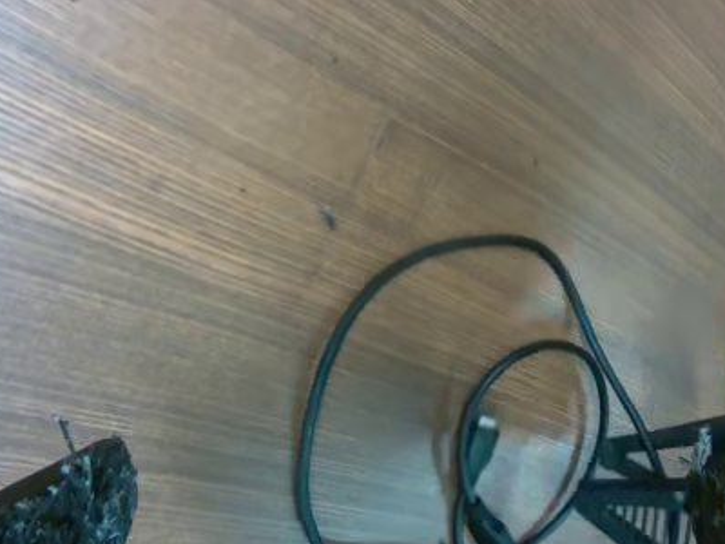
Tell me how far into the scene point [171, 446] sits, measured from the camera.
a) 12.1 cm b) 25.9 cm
b)
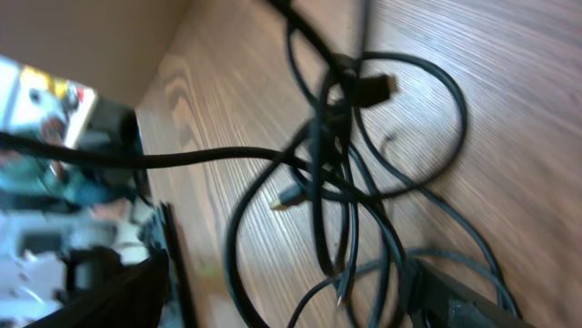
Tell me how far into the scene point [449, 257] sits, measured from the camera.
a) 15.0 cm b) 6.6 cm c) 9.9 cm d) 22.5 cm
d)
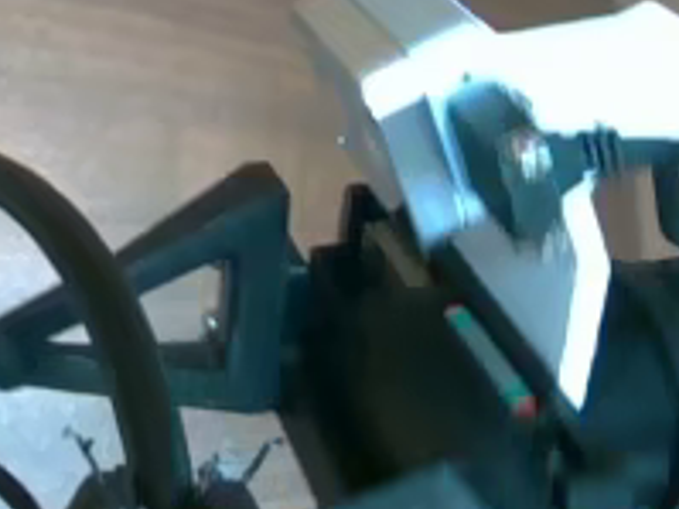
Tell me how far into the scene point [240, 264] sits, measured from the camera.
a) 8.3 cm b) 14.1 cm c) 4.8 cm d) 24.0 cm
d)
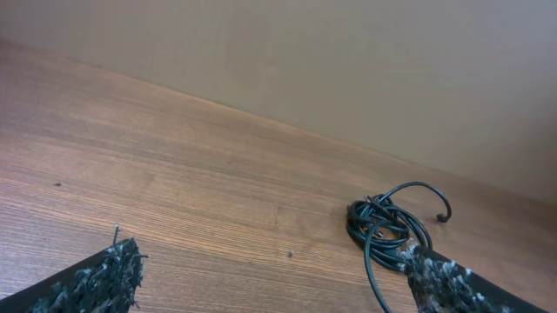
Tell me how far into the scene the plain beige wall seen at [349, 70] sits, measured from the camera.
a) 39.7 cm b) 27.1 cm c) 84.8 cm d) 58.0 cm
d)
